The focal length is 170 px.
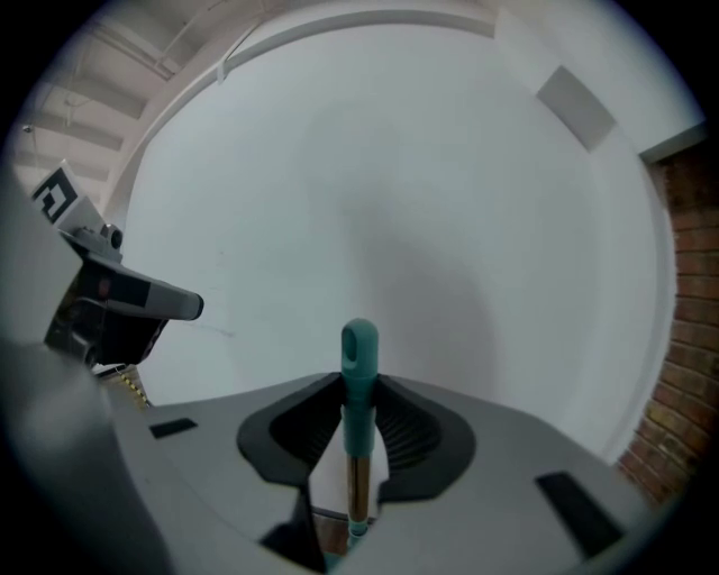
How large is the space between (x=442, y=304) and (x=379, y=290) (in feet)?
0.367

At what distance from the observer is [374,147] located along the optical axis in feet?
0.893

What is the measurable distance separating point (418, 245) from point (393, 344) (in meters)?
0.178

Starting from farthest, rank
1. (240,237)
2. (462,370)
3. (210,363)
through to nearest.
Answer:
(210,363)
(240,237)
(462,370)

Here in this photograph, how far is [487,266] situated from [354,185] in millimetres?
279

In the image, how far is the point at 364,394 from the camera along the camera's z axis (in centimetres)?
9.8

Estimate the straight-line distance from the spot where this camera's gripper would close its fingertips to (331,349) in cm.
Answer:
22.2

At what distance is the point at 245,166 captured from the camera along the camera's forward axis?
319 mm

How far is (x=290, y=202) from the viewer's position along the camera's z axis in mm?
307

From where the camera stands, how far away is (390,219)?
279 millimetres

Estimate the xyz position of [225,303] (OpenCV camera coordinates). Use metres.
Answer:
(-0.333, 0.038, 0.352)

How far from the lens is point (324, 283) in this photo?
1.006 ft

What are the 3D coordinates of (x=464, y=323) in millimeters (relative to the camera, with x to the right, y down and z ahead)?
(183, 63, 269)

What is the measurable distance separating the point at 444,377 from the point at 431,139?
0.460 metres

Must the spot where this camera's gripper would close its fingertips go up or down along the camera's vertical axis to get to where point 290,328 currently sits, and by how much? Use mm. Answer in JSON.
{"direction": "down", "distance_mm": 29}

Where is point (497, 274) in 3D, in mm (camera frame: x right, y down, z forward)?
(242, -24, 253)

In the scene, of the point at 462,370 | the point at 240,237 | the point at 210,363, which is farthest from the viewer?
the point at 210,363

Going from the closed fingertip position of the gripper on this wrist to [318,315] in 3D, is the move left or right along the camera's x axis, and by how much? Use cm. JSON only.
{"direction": "left", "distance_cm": 7.3}

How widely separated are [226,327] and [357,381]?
0.427 meters

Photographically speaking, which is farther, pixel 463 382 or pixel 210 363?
pixel 210 363

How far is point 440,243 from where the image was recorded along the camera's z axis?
268 millimetres

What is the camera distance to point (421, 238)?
0.895 ft

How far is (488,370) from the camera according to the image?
0.866 feet

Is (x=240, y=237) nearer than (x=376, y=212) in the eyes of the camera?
No

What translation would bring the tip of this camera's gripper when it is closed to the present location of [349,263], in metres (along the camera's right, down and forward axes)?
(-0.012, -0.097, 0.190)

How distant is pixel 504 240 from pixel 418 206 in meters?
0.172

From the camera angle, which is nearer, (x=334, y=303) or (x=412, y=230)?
(x=412, y=230)
